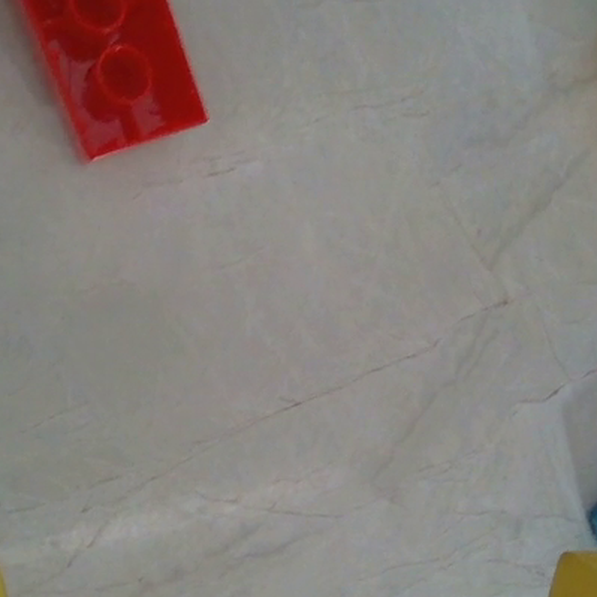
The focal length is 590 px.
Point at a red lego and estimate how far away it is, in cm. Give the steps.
Position in the image: (112, 53)
Edges: (54, 81), (178, 38)
Apparent span = sqrt((178 - 54)^2 + (81 - 38)^2) = 131 px
Actual span: about 3.1 cm
Distance from the camera = focal length * actual span / apparent span = 590 * 3.1 / 131 = 14.0 cm
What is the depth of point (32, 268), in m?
0.159
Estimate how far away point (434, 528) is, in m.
0.244
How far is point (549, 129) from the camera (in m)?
0.222
